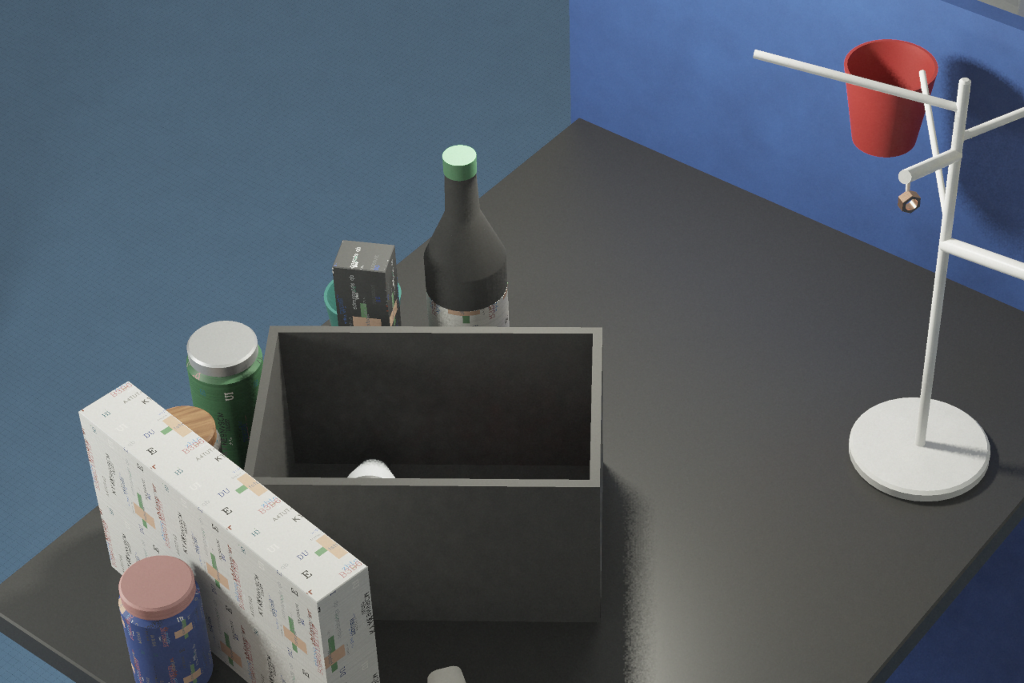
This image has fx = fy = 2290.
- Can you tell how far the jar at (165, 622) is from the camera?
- 190 cm
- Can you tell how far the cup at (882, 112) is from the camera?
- 210 cm
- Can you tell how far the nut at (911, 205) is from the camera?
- 187 cm
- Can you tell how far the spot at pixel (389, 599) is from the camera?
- 201 cm
